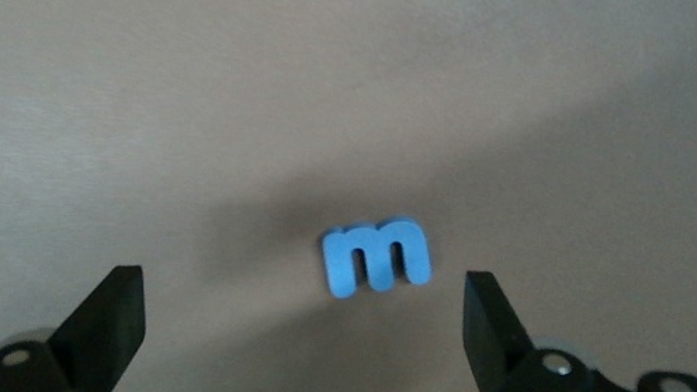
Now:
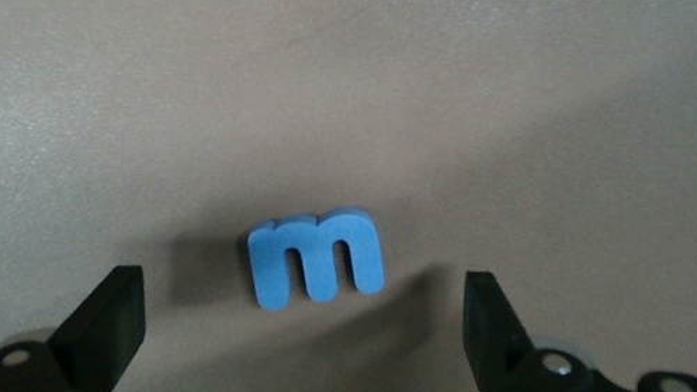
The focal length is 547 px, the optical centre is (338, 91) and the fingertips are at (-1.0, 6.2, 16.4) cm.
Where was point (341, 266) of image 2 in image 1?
[396, 263]
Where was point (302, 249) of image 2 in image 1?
[366, 249]
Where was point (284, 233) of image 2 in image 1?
[351, 237]
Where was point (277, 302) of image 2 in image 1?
[346, 292]
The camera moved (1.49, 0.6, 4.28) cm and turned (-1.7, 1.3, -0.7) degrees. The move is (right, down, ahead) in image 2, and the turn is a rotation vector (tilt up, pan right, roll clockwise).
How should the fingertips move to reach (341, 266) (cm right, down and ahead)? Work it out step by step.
In image 1: (396, 263)
Lens distortion: small
Without the rotation = (396, 263) rotated by (1.7, -1.3, 0.7) degrees = (381, 246)
Shift in x = 381 - 341 = 40 px
Pixels from centre = 381 - 338 = 43 px
Depth = (focal length * move right - pixels from centre * move ahead) / shift = (547 * 1.49 - 43 * 4.28) / 40 = (815.03 - 184.04) / 40 = 630.99 / 40 = 15.8 cm
Right of the camera = (x - centre x) * depth / focal length = (341 - 338) * 15.8 / 547 = 0.1 cm
Down from the camera = (y - centre y) * depth / focal length = (266 - 91) * 15.8 / 547 = 5.1 cm
From the fingertips = (right, down, depth) - fingertips = (0.1, 5.1, 15.8) - (-1.0, 6.2, 16.4) = (1.1, -1.1, -0.6) cm
Would closing now pinch that exact spot? maybe
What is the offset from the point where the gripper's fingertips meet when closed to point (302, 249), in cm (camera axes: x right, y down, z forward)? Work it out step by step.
In image 1: (366, 249)
Lens distortion: small
Without the rotation = (366, 249) rotated by (1.7, -1.3, 0.7) degrees = (352, 232)
Shift in x = 352 - 302 = 50 px
Pixels from centre = 352 - 338 = 14 px
Depth = (focal length * move right - pixels from centre * move ahead) / shift = (547 * 1.49 - 14 * 4.28) / 50 = (815.03 - 59.92) / 50 = 755.11 / 50 = 15.1 cm
Right of the camera = (x - centre x) * depth / focal length = (302 - 338) * 15.1 / 547 = -1.0 cm
Down from the camera = (y - centre y) * depth / focal length = (249 - 91) * 15.1 / 547 = 4.4 cm
From the fingertips = (right, down, depth) - fingertips = (-1.0, 4.4, 15.1) - (-1.0, 6.2, 16.4) = (0.0, -1.8, -1.3) cm
Would closing now pinch that exact spot? no
